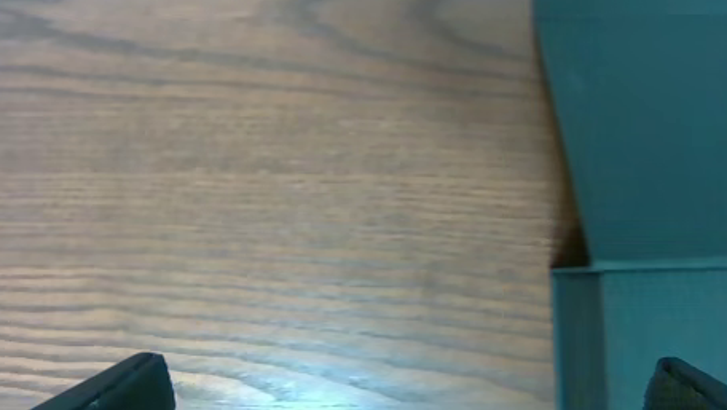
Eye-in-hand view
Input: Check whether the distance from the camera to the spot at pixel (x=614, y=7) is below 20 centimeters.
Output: No.
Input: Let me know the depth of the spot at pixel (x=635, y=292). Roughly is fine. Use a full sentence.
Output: The photo places the spot at pixel (x=635, y=292) at a depth of 31 centimeters.
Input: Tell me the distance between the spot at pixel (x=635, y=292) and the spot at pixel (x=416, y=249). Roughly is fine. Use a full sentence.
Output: The segment joining the spot at pixel (x=635, y=292) and the spot at pixel (x=416, y=249) has a length of 14 centimeters.
